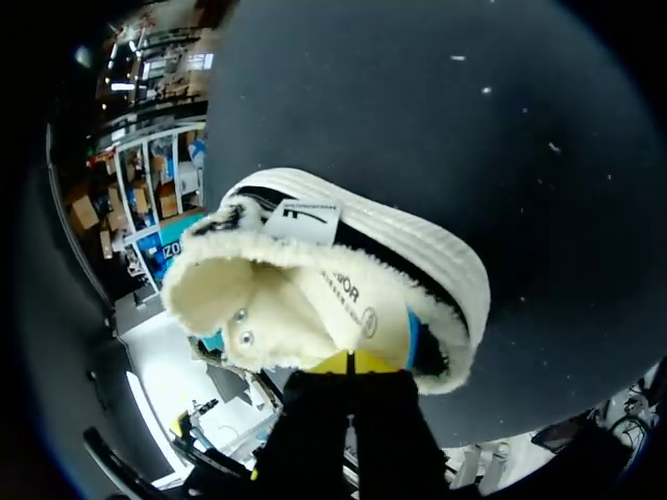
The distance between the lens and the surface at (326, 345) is 13.8 cm.
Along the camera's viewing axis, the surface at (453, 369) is 8.2 cm out.
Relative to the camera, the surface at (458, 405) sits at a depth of 13.8 cm.
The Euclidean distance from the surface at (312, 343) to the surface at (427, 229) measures 10.1 cm.
